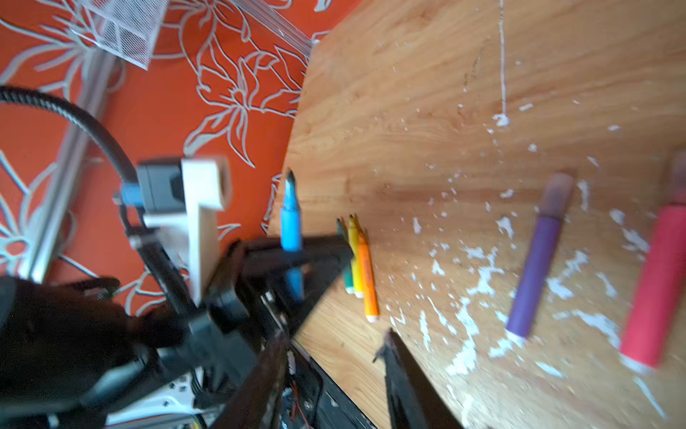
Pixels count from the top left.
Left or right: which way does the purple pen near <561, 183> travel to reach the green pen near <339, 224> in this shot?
left
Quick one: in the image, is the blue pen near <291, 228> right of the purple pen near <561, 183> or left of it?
left
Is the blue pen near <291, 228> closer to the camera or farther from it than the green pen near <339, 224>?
closer
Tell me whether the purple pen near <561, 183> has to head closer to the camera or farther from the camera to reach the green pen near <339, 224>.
farther
